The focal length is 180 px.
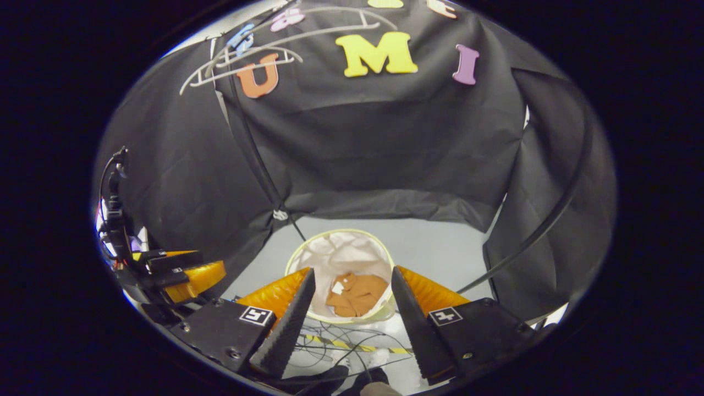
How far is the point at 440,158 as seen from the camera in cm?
87.2

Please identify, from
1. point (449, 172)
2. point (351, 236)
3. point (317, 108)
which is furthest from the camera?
point (449, 172)

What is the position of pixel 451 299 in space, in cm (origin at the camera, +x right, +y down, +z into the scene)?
(6.2, 7.1, 8.5)

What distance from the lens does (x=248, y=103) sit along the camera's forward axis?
734mm

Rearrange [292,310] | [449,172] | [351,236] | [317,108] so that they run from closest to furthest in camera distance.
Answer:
[292,310], [351,236], [317,108], [449,172]

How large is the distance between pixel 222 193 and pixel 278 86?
0.80 meters

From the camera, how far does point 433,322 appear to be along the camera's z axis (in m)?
0.06

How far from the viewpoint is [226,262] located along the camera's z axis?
1.02 metres

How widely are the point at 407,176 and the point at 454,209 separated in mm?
369

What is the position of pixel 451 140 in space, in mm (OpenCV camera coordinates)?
(511, -364, 780)

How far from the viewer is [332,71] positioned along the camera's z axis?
60.9cm

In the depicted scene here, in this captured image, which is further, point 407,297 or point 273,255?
point 273,255

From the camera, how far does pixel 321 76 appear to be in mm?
632

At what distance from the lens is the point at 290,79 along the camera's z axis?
25.20 inches

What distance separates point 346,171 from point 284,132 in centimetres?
45.2

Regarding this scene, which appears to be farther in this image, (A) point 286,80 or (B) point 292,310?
(A) point 286,80

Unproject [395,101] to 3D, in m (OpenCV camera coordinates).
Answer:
(0.196, -0.528, 0.687)

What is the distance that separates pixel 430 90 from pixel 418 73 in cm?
10.7

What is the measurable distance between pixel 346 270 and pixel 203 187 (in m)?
0.98

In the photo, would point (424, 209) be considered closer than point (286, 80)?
No

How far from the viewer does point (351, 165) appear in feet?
3.29

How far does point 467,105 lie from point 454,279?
3.138ft

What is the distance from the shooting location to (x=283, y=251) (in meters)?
1.08
